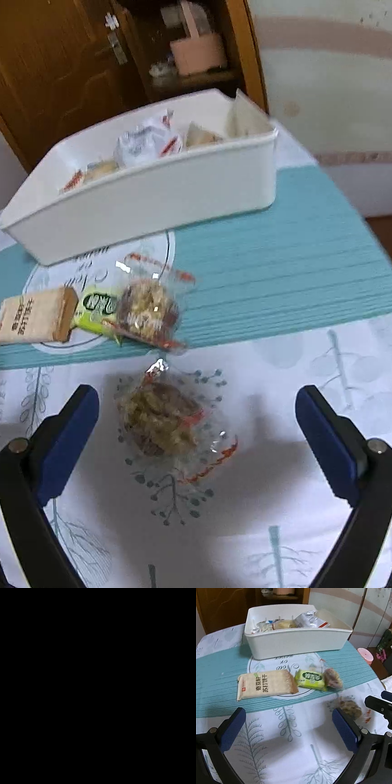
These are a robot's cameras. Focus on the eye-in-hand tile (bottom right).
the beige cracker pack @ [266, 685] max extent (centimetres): 12.7
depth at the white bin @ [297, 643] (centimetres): 25.4
